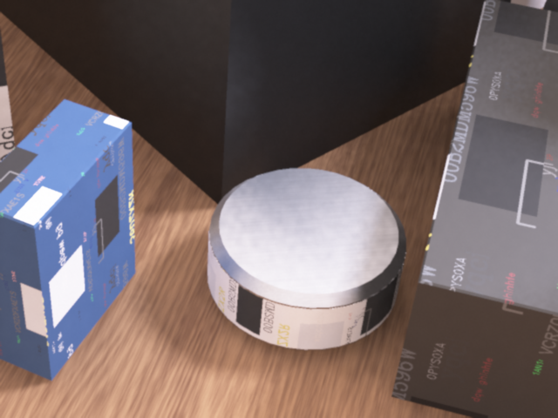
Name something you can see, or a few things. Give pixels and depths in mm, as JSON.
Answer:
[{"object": "box", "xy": [64, 234], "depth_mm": 403}]

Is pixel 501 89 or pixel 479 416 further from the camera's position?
pixel 501 89

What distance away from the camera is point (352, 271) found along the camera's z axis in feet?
1.47

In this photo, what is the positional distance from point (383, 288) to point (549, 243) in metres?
0.07

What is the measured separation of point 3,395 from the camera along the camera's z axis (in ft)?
1.42

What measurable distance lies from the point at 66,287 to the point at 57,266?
0.02 m

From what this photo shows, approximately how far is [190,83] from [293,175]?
2.49 inches

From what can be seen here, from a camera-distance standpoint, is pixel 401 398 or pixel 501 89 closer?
pixel 401 398

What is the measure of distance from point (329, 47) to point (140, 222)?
4.73 inches

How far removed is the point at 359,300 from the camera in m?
0.44

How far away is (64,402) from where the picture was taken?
1.414ft

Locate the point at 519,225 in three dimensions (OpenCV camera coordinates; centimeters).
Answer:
(9.3, 0.6, 42.3)

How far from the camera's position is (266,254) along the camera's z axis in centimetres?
45.0

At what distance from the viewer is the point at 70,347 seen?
443mm

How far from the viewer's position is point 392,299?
1.527 ft

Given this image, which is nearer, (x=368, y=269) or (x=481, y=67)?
(x=368, y=269)

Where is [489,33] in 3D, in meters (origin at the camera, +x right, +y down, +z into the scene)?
(0.101, -0.084, 0.521)

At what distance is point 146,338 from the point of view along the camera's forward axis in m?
0.46
